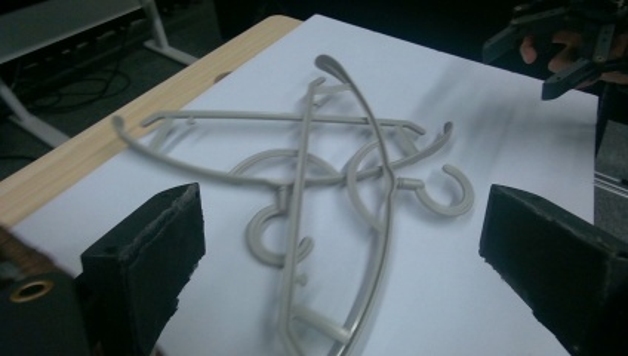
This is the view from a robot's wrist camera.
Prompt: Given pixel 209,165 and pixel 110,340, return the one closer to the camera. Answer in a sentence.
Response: It looks like pixel 110,340 is nearer.

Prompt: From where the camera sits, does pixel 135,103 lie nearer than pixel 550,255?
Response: nope

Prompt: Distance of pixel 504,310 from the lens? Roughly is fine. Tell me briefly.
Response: Roughly 28 centimeters.

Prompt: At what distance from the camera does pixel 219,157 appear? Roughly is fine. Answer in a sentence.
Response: I'd estimate 39 centimeters.

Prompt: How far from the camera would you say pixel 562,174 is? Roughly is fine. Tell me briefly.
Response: Depth: 39 centimeters.

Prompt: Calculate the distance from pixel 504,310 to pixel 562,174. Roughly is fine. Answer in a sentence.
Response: The distance is about 21 centimeters.

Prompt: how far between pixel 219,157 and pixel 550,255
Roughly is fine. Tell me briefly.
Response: Somewhere around 36 centimeters.

